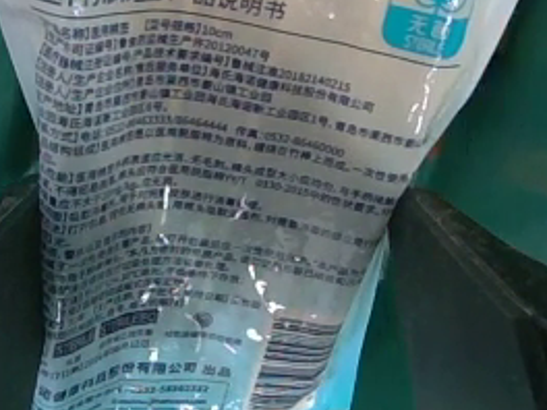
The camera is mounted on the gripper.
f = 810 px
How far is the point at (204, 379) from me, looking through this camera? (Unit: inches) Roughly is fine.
The depth is 6 inches.

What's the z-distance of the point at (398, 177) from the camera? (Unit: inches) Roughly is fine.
Roughly 5 inches from the viewpoint.

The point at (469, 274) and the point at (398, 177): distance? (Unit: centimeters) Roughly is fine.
Somewhere around 3 centimeters.

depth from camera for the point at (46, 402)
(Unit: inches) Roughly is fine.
Roughly 6 inches from the viewpoint.

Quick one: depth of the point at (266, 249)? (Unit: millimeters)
About 141 millimeters from the camera.

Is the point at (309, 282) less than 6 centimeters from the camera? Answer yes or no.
No.

